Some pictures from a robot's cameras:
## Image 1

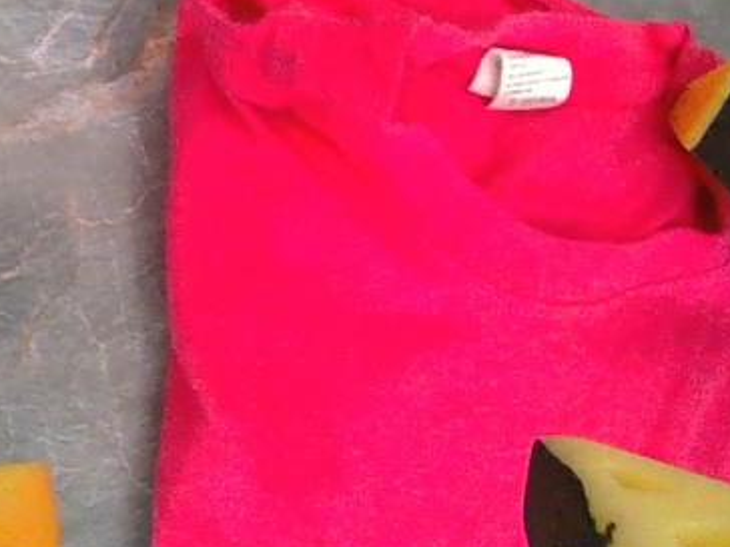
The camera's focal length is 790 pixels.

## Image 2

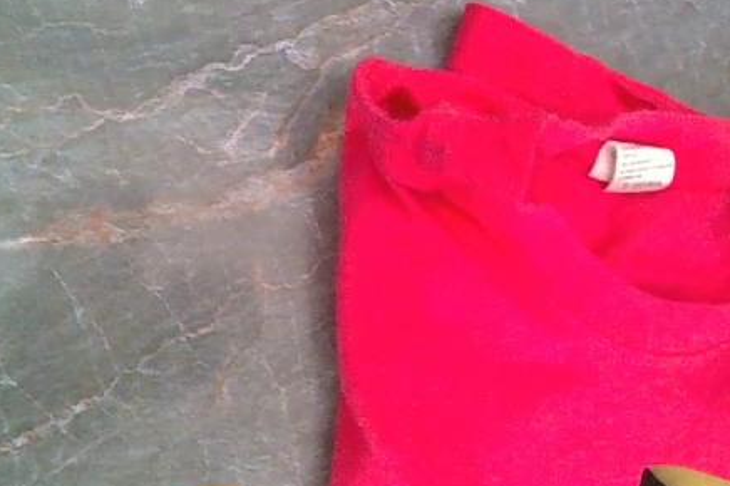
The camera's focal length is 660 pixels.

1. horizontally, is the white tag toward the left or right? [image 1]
Right.
